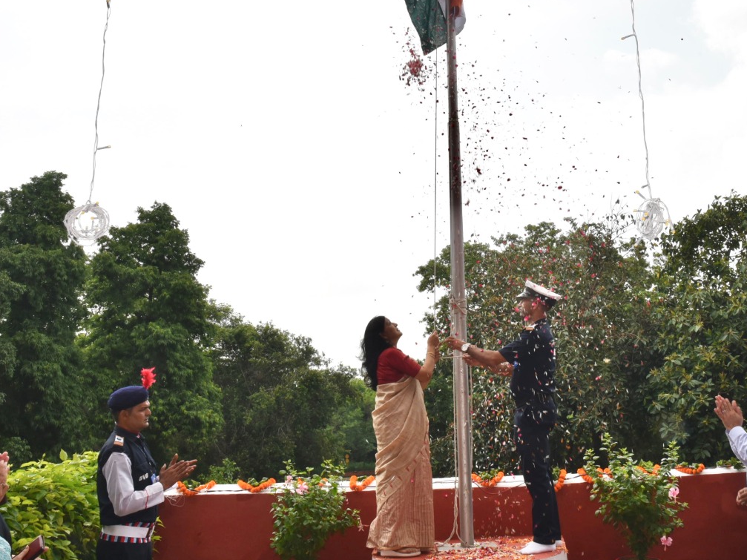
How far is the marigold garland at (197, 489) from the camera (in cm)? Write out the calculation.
Opposite edges: (176, 485), (217, 483)
Physical span ≈ 26.7 cm
Span in the image = √((217 - 176)² + (485 - 483)²) = 41 px
Focal length ≈ 820 px
Depth = focal length · physical span / span in the image = 820 · 26.7 / 41 = 534.0 cm
